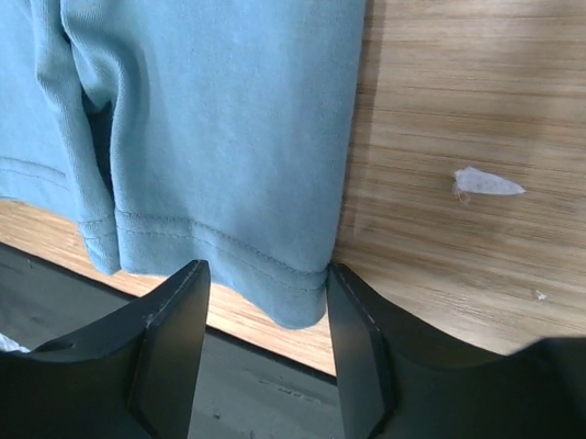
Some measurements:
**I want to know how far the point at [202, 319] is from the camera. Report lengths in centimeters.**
13.2

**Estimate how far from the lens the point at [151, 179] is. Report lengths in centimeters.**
15.1

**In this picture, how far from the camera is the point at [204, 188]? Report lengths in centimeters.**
14.9

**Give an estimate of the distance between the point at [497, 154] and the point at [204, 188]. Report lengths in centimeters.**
9.1

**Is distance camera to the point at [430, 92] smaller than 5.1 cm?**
Nope.

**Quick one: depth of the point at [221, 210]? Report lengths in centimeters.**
14.9

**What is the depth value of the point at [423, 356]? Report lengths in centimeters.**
7.3

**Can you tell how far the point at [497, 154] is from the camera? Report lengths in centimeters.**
10.8

